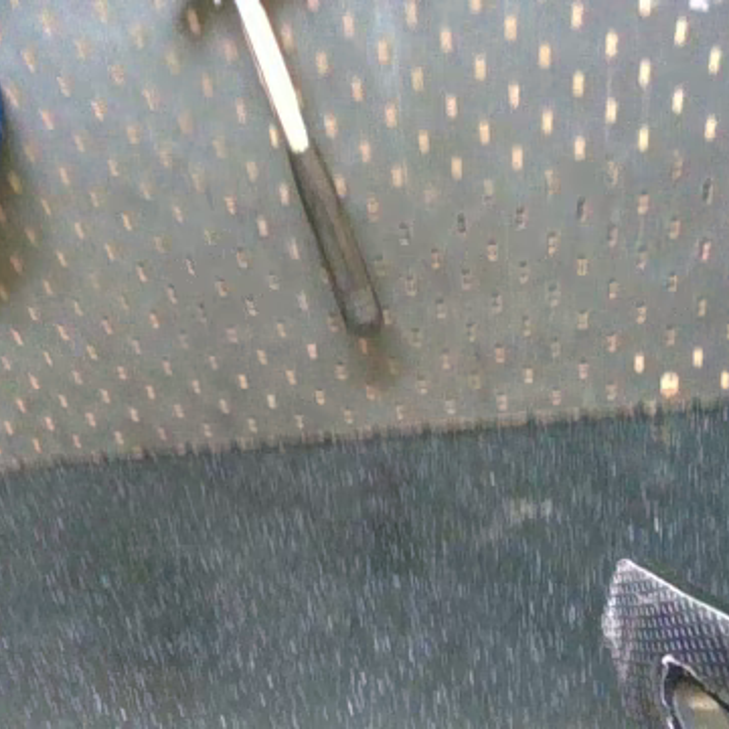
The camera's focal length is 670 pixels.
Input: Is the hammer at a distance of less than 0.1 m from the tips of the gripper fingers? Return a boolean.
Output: false
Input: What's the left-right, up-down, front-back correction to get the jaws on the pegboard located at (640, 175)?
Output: right: 0.139 m, up: 0.015 m, forward: 0.211 m
